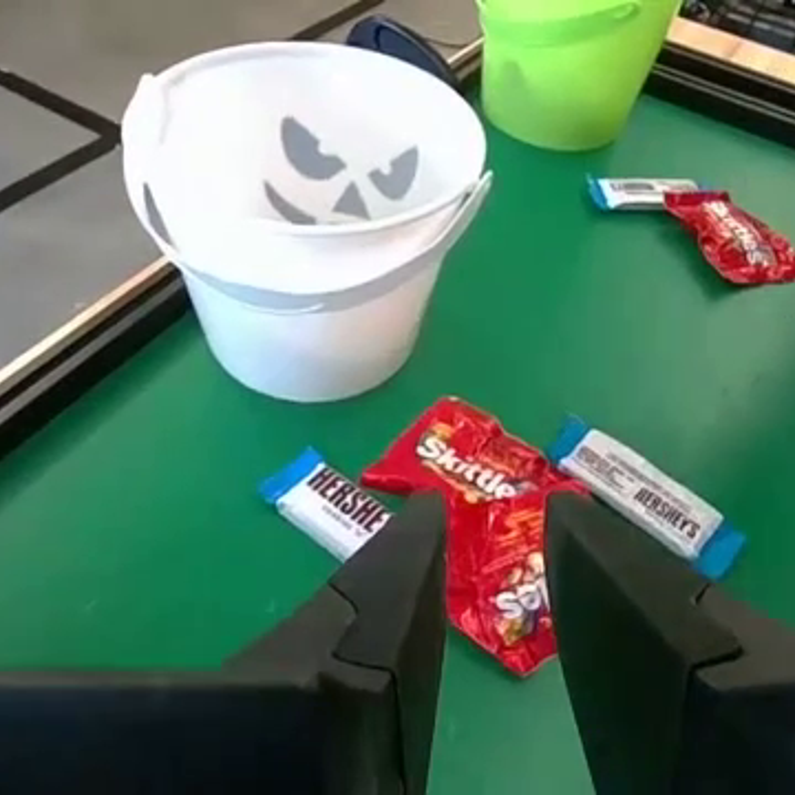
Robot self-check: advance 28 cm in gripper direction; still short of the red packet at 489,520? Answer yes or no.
No.
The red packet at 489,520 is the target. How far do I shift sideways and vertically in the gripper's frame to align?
1.1 cm right and 9.4 cm down.
